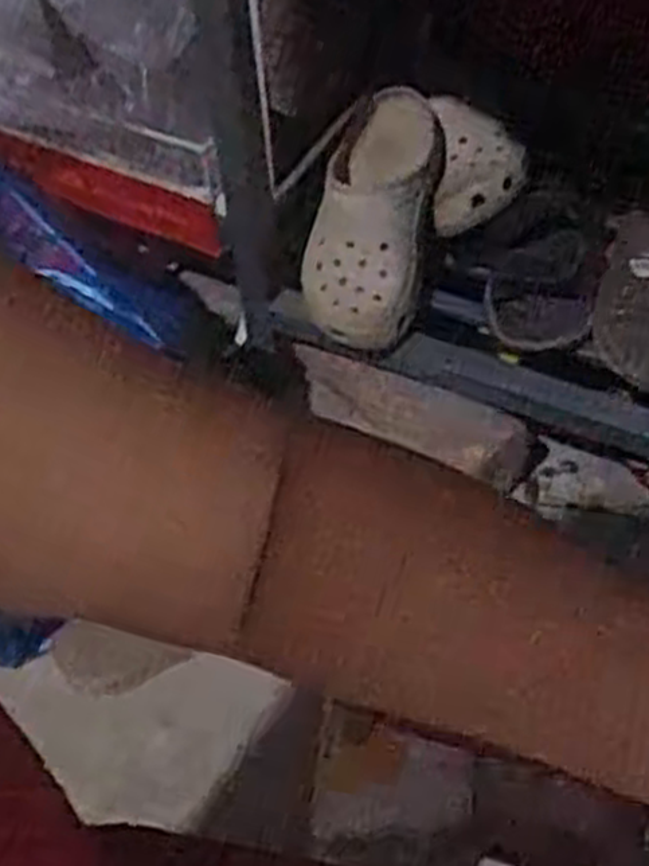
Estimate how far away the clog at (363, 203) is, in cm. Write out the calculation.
Opposite edges: (400, 86), (347, 347)
Actual span ≈ 23.7 cm
Apparent span = √((400 - 347)² + (347 - 86)²) = 266 px
Focal length ≈ 1050 px
Depth = focal length · actual span / apparent span = 1050 · 23.7 / 266 = 93.6 cm
